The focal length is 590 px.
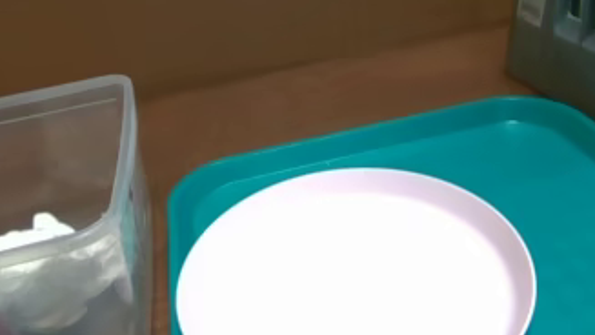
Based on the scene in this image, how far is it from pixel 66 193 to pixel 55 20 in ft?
0.714

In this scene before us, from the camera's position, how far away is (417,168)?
1.402 feet

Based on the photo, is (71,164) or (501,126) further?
(501,126)

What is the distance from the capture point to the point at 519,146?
435 millimetres

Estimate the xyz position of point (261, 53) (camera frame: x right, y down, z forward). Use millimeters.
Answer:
(-38, -117, 608)

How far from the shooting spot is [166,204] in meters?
0.437

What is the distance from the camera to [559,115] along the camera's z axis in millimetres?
443

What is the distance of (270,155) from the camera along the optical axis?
44.6 centimetres

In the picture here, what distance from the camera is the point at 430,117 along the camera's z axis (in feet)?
1.510

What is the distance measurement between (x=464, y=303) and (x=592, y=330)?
5.9 centimetres

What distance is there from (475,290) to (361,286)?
60mm

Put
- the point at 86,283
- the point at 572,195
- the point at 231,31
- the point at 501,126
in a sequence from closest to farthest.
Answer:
the point at 86,283, the point at 572,195, the point at 501,126, the point at 231,31

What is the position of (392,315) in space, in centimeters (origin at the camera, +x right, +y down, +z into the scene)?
(4.9, 7.7, 31.2)

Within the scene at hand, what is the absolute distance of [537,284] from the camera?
323 mm

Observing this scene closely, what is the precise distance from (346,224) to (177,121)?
0.798 feet

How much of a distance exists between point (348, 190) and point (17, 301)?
21.3 cm

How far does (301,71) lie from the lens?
611 mm

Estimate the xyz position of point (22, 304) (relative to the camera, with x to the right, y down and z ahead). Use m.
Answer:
(-0.123, 0.062, 0.259)

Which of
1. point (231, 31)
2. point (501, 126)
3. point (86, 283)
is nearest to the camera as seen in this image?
point (86, 283)

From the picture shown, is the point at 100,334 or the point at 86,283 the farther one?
the point at 100,334

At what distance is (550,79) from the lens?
492 millimetres

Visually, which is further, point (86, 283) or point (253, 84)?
point (253, 84)

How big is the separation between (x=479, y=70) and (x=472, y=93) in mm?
48
